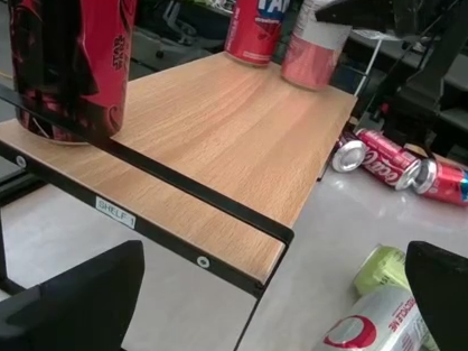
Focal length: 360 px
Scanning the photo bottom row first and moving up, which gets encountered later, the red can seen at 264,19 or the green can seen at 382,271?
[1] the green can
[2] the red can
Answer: 2
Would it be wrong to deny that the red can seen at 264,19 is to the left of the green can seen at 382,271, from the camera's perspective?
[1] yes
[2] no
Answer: 1
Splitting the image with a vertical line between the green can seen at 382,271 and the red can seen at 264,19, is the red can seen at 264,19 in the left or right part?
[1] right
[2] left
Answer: 2
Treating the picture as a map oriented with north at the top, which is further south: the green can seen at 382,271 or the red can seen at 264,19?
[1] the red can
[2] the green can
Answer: 2
